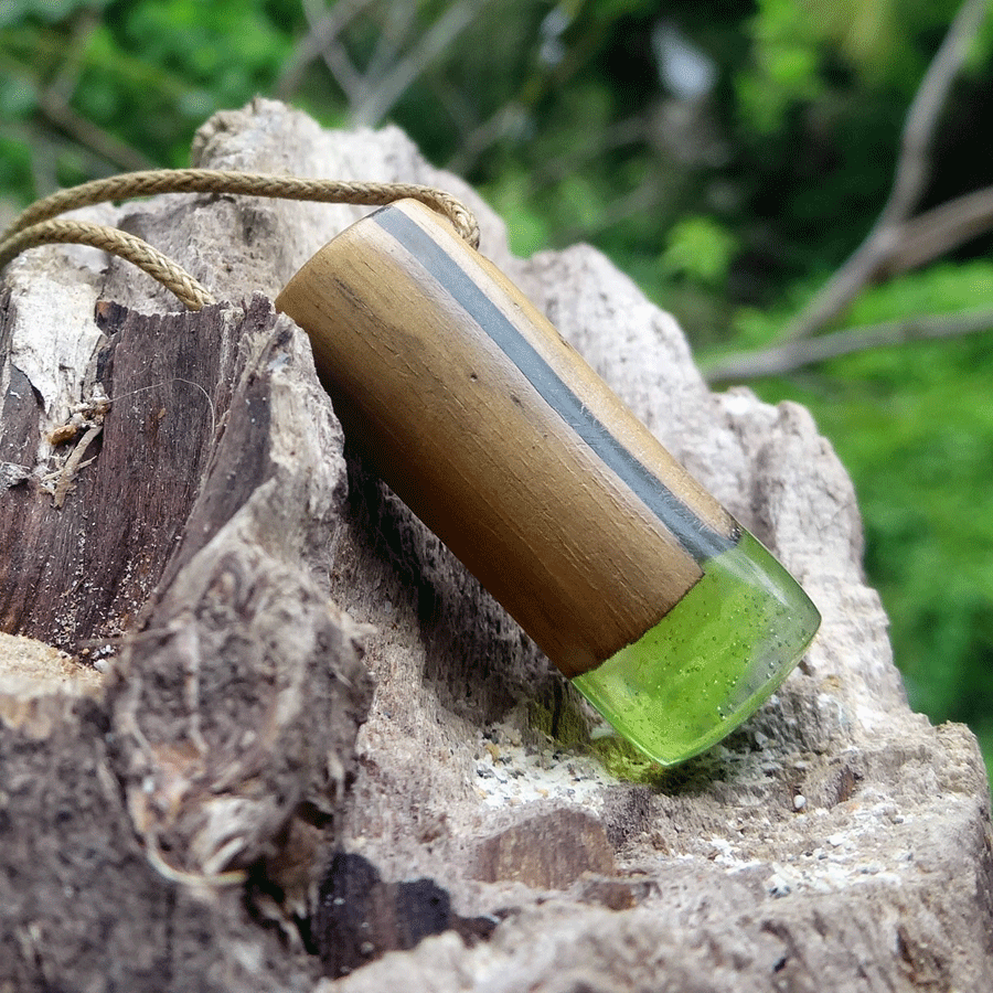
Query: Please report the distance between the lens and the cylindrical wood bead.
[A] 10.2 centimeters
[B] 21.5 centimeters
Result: A
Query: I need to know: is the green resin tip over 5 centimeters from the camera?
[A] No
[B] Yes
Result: B
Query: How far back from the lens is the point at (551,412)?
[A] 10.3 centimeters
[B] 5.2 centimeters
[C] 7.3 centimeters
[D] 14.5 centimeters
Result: A
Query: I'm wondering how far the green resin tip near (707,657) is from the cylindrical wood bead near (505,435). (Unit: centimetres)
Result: 2.0 centimeters
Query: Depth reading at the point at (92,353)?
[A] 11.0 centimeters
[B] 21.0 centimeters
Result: A
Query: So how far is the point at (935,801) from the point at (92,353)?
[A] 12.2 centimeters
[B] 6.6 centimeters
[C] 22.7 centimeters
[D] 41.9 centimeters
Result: B
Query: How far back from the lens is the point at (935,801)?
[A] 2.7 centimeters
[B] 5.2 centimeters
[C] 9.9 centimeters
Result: C
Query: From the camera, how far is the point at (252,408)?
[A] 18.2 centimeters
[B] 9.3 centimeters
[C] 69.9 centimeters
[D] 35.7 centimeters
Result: B
